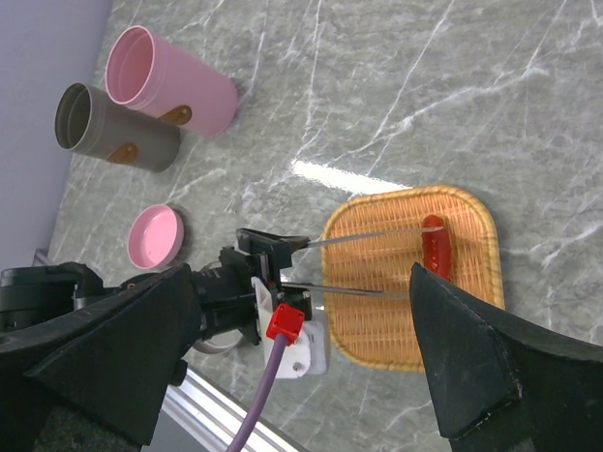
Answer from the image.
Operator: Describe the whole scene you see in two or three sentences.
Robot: A grey marble-patterned surface with pale veins holds a pink cup, a grey cup, a small round pink dish and an orange woven-looking tray with a long red item on it. Part of a robot gripper with two thin metal prongs reaches over the tray, along with dark jaws at the bottom of the view and a purple cable with a red connector.
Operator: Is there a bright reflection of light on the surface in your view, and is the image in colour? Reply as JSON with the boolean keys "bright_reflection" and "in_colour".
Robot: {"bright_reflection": true, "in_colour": true}
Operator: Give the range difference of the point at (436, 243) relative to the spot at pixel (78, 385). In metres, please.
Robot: 0.313 metres
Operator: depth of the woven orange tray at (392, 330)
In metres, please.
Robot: 0.432 metres
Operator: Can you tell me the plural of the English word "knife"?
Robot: Knives
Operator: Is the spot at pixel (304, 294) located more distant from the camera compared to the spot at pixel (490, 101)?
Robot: no
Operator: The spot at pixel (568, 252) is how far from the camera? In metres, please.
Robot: 0.359 metres
